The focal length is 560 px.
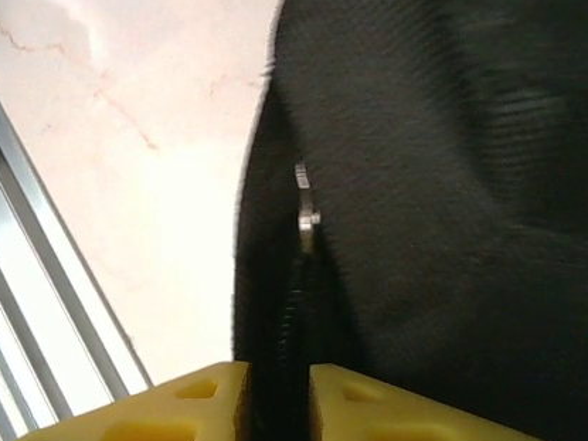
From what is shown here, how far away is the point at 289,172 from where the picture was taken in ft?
0.304

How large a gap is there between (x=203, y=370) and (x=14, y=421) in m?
0.210

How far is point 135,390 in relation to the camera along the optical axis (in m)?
0.234

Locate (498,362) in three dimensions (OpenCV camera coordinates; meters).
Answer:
(0.030, 0.020, 0.083)

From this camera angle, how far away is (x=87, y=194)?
0.241 metres

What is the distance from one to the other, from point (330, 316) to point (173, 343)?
0.150 m

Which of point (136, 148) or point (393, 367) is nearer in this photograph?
point (393, 367)

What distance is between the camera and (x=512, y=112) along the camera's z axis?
67mm

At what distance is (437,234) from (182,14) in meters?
0.185

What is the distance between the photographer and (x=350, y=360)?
3.75 inches

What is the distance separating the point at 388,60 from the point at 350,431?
1.90 inches

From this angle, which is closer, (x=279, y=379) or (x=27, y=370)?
(x=279, y=379)

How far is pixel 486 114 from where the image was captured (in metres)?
0.070

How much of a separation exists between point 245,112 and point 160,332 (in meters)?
0.097

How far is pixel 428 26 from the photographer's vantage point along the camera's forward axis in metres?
0.071

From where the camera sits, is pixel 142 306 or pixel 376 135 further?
pixel 142 306

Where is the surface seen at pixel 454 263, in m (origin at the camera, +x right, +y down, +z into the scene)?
(0.022, 0.006, 0.079)

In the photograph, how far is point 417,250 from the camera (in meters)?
0.082

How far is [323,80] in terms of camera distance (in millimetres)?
82

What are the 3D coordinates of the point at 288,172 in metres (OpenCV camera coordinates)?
(-0.001, -0.008, 0.093)
